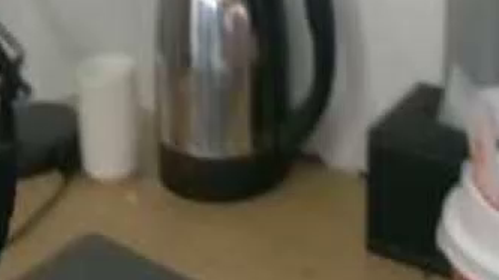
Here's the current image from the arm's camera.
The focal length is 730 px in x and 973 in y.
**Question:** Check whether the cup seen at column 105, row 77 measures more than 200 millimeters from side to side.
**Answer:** No

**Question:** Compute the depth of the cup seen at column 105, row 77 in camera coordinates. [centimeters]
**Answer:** 80.6 centimeters

